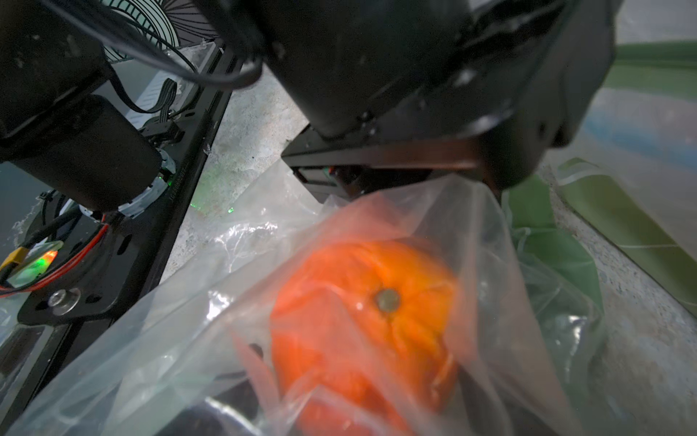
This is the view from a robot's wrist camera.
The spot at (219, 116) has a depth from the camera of 0.26 meters.
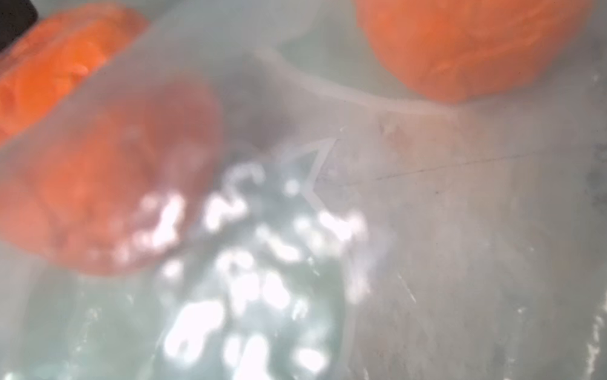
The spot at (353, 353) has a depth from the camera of 0.11 meters.
